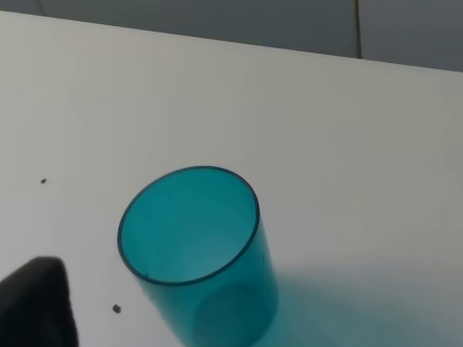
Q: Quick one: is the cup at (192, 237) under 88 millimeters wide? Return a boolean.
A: true
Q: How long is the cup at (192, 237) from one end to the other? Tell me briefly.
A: Roughly 110 millimeters at its longest.
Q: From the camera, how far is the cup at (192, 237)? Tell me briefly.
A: Close to 381 millimeters.
